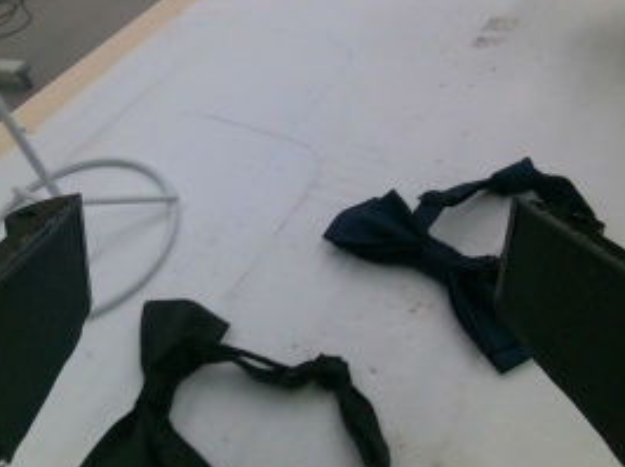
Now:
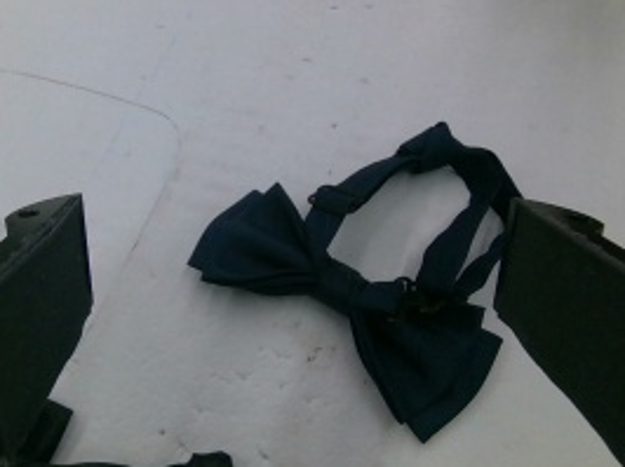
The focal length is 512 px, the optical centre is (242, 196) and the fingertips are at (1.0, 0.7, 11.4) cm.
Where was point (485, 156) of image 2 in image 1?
[561, 181]
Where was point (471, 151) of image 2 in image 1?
[550, 178]
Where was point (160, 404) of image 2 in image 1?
[295, 329]
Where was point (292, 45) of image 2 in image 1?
[409, 108]
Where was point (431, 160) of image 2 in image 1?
[516, 183]
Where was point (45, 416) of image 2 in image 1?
[205, 327]
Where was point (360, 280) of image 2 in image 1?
[455, 252]
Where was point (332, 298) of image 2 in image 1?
[432, 267]
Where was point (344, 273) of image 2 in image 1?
[442, 246]
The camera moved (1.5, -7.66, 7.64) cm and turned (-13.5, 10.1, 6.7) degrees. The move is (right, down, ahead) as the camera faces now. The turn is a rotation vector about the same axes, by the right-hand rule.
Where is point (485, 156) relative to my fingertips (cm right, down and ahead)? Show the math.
In image 1: (561, 181)
Lens distortion: small
With the camera's turn undone = (561, 181) rotated by (13.5, -10.1, -6.7) degrees = (447, 33)
Disparity in y = 33 - 156 = -123 px
Pixels from centre = 33 - 196 = -163 px
Depth = (focal length * move down - pixels from centre * move ahead) / disparity = (512 * (-7.66) - (-163) * 7.64) / (-123) = (-3921.92 - (-1245.32)) / (-123) = -2676.6 / (-123) = 21.8 cm
Right of the camera = (x - centre x) * depth / focal length = (485 - 242) * 21.8 / 512 = 10.3 cm
Down from the camera = (y - centre y) * depth / focal length = (156 - 196) * 21.8 / 512 = -1.7 cm
From the fingertips = (right, down, depth) - fingertips = (10.3, -1.7, 21.8) - (1.0, 0.7, 11.4) = (9.3, -2.4, 10.4) cm
Would closing now pinch that exact spot? no
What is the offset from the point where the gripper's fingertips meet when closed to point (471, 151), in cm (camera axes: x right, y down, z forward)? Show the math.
In image 1: (550, 178)
Lens distortion: small
With the camera's turn undone = (550, 178) rotated by (13.5, -10.1, -6.7) degrees = (437, 31)
Disparity in y = 31 - 151 = -120 px
Pixels from centre = 31 - 196 = -165 px
Depth = (focal length * move down - pixels from centre * move ahead) / disparity = (512 * (-7.66) - (-165) * 7.64) / (-120) = (-3921.92 - (-1260.6)) / (-120) = -2661.32 / (-120) = 22.2 cm
Right of the camera = (x - centre x) * depth / focal length = (471 - 242) * 22.2 / 512 = 9.9 cm
Down from the camera = (y - centre y) * depth / focal length = (151 - 196) * 22.2 / 512 = -2.0 cm
From the fingertips = (right, down, depth) - fingertips = (9.9, -2.0, 22.2) - (1.0, 0.7, 11.4) = (8.9, -2.7, 10.8) cm
Would closing now pinch that exact spot? no
